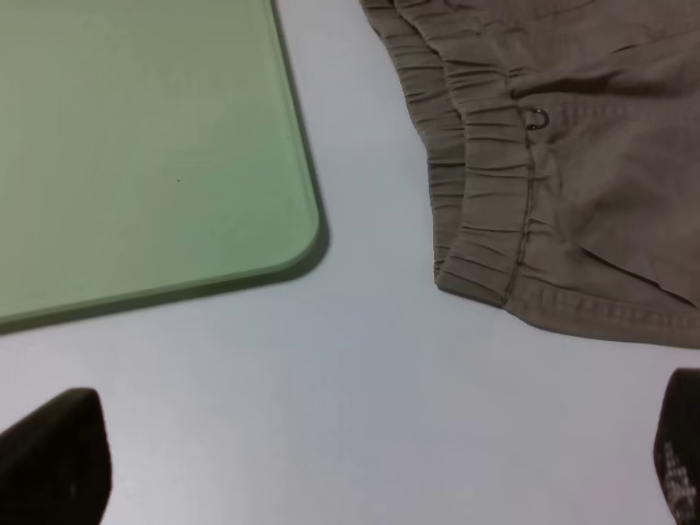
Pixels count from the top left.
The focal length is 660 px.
- How far from the surface at (383, 216) is the surface at (175, 357) (cm)? Format: JSON
- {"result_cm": 15.7}
- How far from the surface at (475, 357) is the surface at (687, 66) (cm)? Format: JSON
- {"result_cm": 26.5}
- How far from the surface at (43, 336) is the surface at (193, 336) (cm)? Format: JSON
- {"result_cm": 8.8}
- I want to know how far the surface at (329, 442) is from the camera. Report lengths in cm. Format: JSON
- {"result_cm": 35.8}
- How far away does the surface at (43, 336) sit from the point where this was shot (cm)? Format: JSON
- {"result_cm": 39.4}
- Please report the distance between the lens and the surface at (383, 216). Report lengths in cm. Format: JSON
- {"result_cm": 43.4}
- How much distance separates the camera from the surface at (193, 336) (cm)? Format: JSON
- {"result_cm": 39.1}
